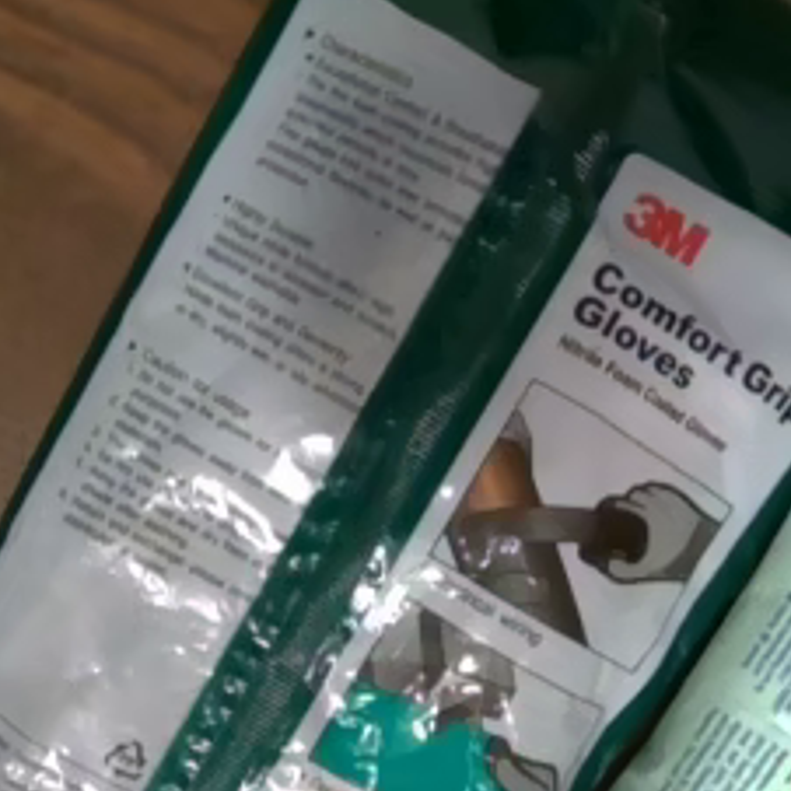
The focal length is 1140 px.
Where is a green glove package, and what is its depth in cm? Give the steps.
Location: (561, 232)
Edges: (65, 410), (622, 749)
Apparent span = √((622 − 65)² + (749 − 410)²) = 652 px
Real span ≈ 12.8 cm
Depth = focal length × real span / apparent span = 1140 × 12.8 / 652 = 22.4 cm
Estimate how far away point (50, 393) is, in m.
0.235
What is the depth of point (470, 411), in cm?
21.3
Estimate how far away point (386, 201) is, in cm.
21.4
